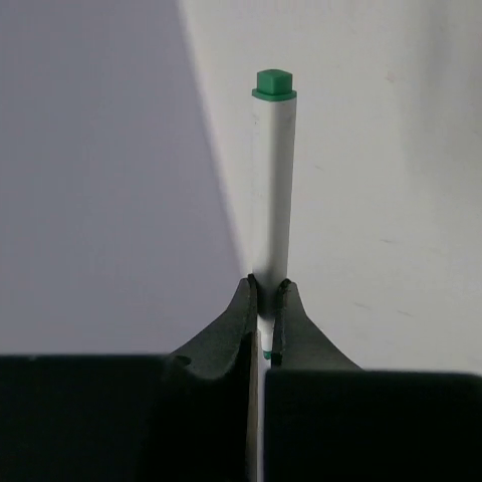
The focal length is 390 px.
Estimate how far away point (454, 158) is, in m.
0.243
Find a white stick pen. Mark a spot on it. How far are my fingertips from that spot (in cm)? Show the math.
Where the fingertips would meet: at (274, 290), depth ≈ 14.9 cm
White stick pen: at (274, 95), depth ≈ 11.0 cm
Forward = object depth - fingertip depth = 11.0 - 14.9 = -3.9 cm
Right of the fingertips ≈ 0.2 cm
Down from the fingertips ≈ -5.9 cm
Distance = √(forward² + right² + down²) = √((-3.9)² + 0.2² + (-5.9)²) = 7.1 cm
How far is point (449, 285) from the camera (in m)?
0.277
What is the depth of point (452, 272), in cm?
27.2
